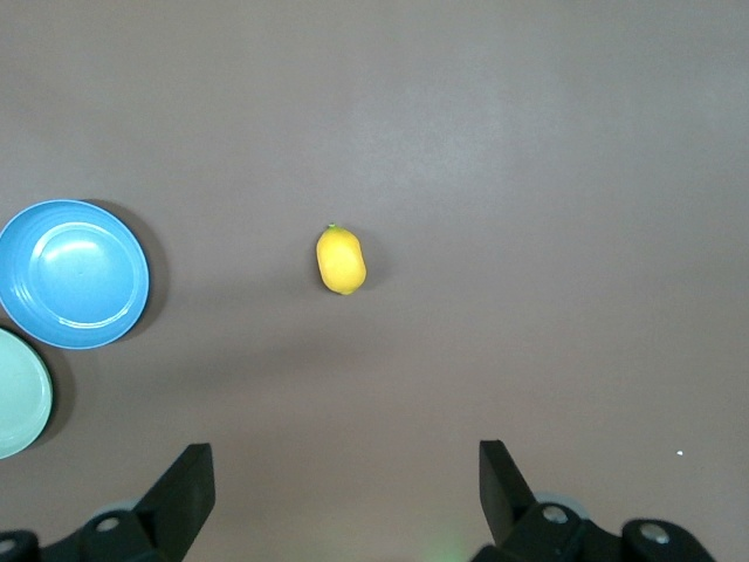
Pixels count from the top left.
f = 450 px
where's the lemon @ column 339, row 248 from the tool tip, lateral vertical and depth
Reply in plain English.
3.2cm to the left, 5.5cm up and 40.6cm forward.
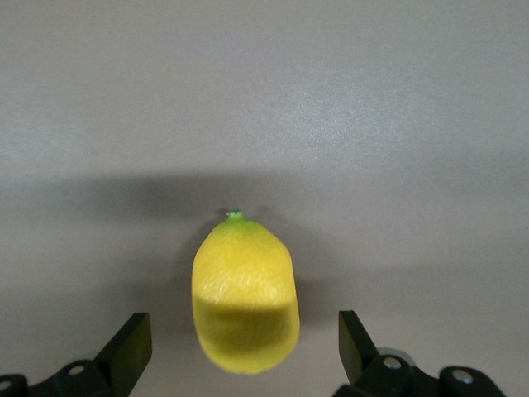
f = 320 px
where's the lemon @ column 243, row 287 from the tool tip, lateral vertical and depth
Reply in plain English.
0.0cm to the left, 1.9cm up and 0.9cm back.
